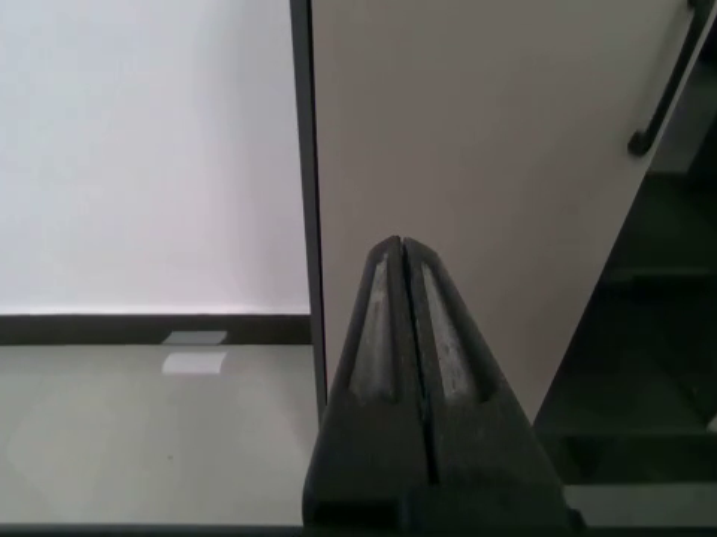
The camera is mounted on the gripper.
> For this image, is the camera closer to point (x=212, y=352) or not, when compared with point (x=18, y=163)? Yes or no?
No.
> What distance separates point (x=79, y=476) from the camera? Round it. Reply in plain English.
It's about 49 cm away.
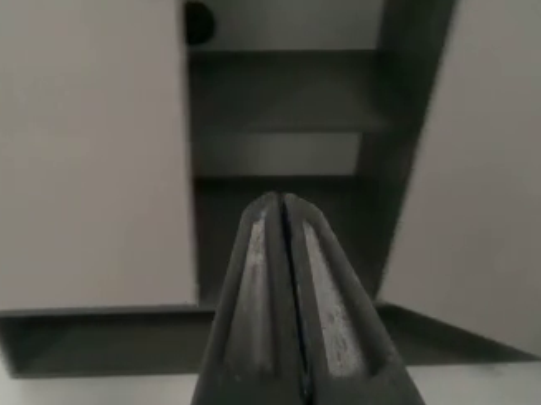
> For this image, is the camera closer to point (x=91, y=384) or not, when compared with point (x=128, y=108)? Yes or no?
No.
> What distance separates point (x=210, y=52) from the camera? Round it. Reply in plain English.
It's about 54 cm away.
